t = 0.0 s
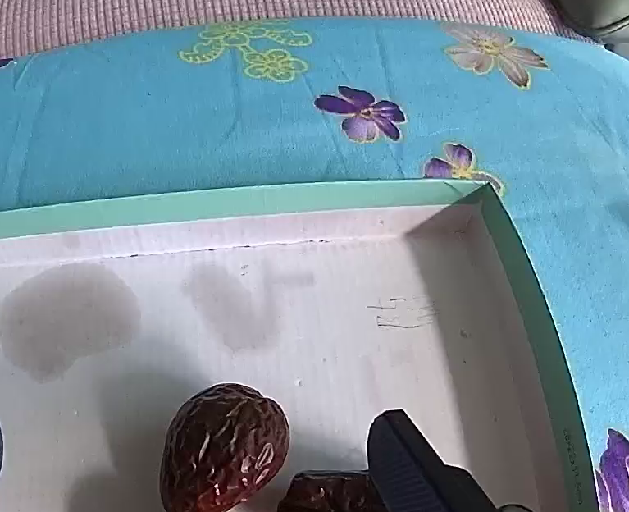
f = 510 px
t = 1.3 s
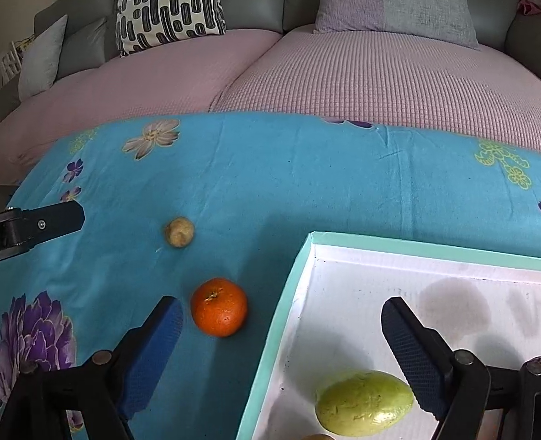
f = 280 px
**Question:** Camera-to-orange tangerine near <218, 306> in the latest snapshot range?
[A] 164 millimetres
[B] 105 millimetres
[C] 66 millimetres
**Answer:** [A]

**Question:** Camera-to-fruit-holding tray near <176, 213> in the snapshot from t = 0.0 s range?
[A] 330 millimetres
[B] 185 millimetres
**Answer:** [B]

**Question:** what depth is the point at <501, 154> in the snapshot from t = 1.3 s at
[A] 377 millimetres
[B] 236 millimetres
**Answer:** [B]

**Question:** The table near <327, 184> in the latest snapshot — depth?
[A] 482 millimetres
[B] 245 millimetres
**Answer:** [B]

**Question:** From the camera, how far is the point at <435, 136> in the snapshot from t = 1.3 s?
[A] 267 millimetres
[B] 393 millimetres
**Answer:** [A]

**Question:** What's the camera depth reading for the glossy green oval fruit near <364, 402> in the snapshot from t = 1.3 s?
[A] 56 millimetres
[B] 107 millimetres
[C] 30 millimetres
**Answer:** [B]

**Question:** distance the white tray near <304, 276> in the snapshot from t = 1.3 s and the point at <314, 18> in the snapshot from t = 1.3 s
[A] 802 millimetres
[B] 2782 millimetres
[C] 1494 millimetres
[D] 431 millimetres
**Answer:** [A]

